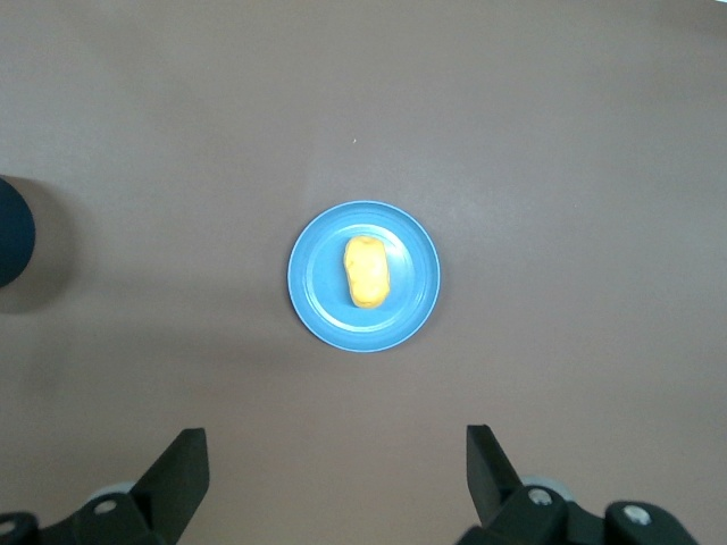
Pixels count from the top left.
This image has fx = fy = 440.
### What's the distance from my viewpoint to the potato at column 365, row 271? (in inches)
Around 21.3 inches

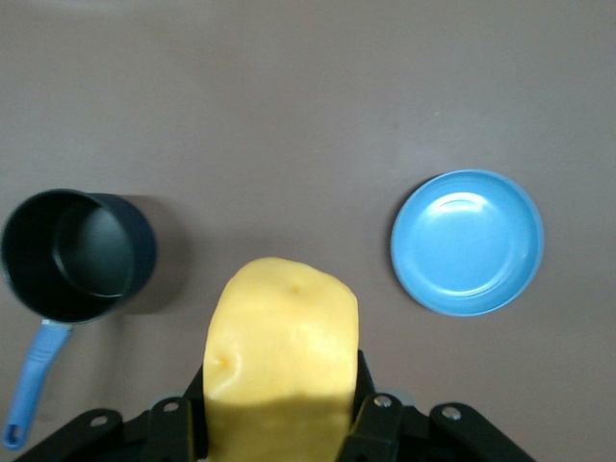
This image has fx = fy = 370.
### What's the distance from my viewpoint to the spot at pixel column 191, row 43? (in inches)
Around 19.9 inches

